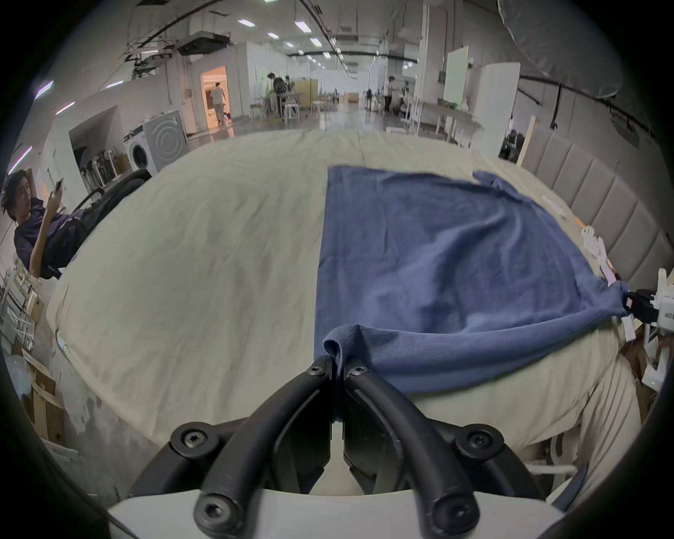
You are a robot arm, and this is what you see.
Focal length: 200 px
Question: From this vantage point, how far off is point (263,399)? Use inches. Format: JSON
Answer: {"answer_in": 5.1}

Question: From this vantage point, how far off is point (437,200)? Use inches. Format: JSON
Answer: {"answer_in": 13.2}

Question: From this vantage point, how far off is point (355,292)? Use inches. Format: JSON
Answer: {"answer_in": 7.9}

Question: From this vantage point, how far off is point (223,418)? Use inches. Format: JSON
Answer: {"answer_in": 4.5}

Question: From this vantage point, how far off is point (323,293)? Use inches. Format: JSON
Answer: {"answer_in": 7.8}

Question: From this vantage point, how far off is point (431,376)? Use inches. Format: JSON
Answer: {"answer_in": 5.2}

